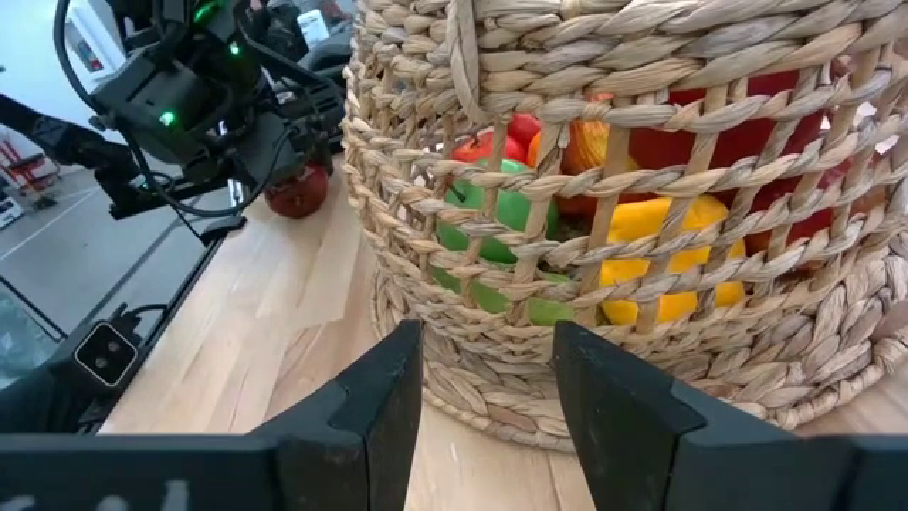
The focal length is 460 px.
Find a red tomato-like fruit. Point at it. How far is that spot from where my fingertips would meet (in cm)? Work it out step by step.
Where the fingertips would meet: pixel (499, 337), depth ≈ 10.9 cm
Red tomato-like fruit: pixel (294, 196), depth ≈ 56.1 cm
Ahead = object depth − fingertip depth = 56.1 − 10.9 = 45.2 cm
Right of the fingertips ≈ -20.5 cm
Down from the fingertips ≈ -9.5 cm
Distance = √(ahead² + right² + down²) = √(45.2² + (-20.5)² + (-9.5)²) = 50.5 cm
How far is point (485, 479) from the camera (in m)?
0.243
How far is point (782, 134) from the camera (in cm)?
13.0
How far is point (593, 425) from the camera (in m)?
0.084
